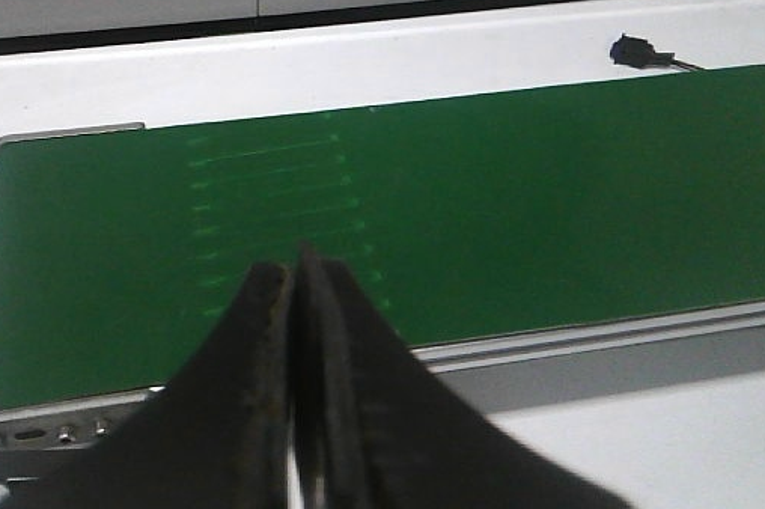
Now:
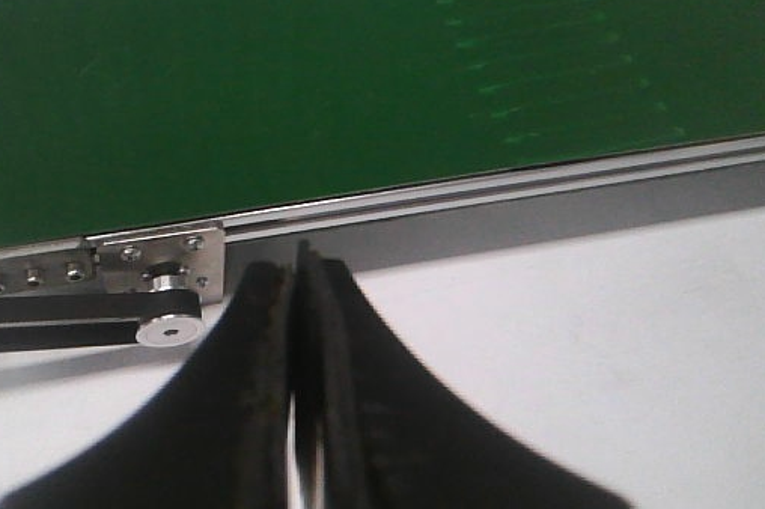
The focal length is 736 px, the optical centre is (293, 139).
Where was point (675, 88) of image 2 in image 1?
[728, 242]
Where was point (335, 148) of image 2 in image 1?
[392, 300]
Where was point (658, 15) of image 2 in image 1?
[706, 168]
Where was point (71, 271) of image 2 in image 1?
hidden
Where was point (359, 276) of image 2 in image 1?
hidden
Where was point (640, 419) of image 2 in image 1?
out of view
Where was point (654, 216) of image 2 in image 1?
[717, 369]
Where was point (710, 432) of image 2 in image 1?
out of view
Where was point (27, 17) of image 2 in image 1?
[103, 170]
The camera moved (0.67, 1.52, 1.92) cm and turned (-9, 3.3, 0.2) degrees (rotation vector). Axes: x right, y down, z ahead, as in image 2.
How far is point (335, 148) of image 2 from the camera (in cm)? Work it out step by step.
In image 1: (392, 300)
Lens distortion: small
Without the rotation = (392, 300) rotated by (9, -3.3, -0.2) degrees = (348, 181)
Parallax in y = 181 − 148 = 33 px
Pixels from centre = 181 − 139 = 42 px
Depth = (focal length × move down − pixels from centre × move ahead) ÷ parallax = (736 × 1.52 − 42 × 1.92) ÷ 33 = (1118.72 − 80.64) ÷ 33 = 1038.08 ÷ 33 = 31.5 cm
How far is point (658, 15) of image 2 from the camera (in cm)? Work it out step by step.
In image 1: (706, 168)
Lens distortion: small
Without the rotation = (706, 168) rotated by (9, -3.3, -0.2) degrees = (654, 51)
Parallax in y = 51 − 15 = 36 px
Pixels from centre = 51 − 139 = -88 px
Depth = (focal length × move down − pixels from centre × move ahead) ÷ parallax = (736 × 1.52 − (-88) × 1.92) ÷ 36 = (1118.72 − (-168.96)) ÷ 36 = 1287.68 ÷ 36 = 35.8 cm
